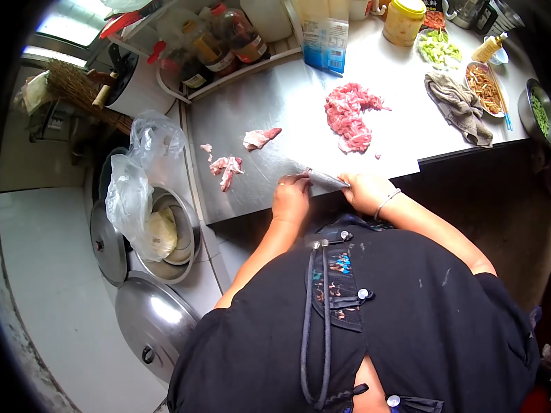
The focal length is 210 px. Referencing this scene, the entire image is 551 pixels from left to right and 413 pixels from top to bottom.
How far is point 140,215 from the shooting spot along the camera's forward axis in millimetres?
436

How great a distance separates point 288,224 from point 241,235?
1.154 feet

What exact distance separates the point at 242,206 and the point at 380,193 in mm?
351

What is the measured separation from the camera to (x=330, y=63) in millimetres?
428

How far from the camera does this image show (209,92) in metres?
0.57

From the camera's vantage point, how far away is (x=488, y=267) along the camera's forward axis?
0.19m

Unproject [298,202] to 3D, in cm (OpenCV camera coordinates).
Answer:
(4.6, -0.7, 43.0)

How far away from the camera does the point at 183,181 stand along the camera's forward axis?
1.839ft

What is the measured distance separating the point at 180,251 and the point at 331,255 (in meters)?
0.51

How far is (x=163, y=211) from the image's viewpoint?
1.847ft

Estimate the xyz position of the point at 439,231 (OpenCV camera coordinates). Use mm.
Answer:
(252, 37, 255)

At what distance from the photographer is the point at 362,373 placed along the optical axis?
12.5 centimetres

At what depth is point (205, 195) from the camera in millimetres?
607

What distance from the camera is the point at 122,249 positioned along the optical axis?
25.00 inches

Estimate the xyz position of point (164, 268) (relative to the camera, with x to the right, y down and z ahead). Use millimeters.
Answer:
(-333, 176, 548)
